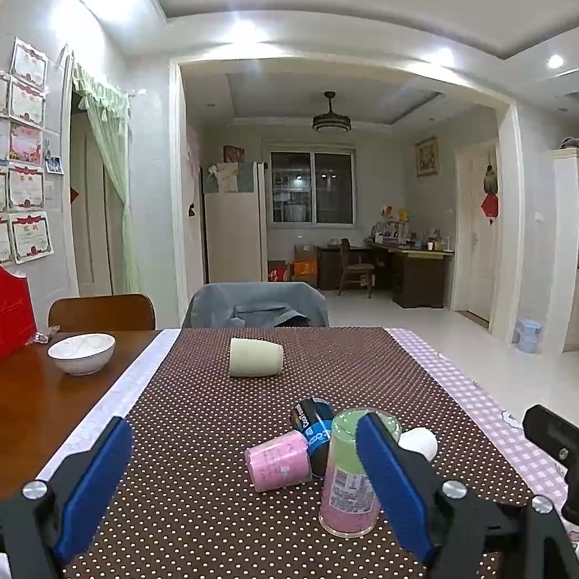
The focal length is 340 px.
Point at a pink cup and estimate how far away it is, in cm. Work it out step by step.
Position in the image: (277, 462)
Endpoints: (248, 470), (307, 454)
Apparent span = √((307 − 248)² + (470 − 454)²) = 61 px
Actual span ≈ 6.8 cm
Distance from the camera = focal length × actual span / apparent span = 340 × 6.8 / 61 = 37.9 cm
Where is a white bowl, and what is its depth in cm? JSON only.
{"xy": [77, 360], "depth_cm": 67.7}
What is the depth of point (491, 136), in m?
2.429
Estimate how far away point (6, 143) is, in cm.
94.3
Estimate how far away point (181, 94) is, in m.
2.219
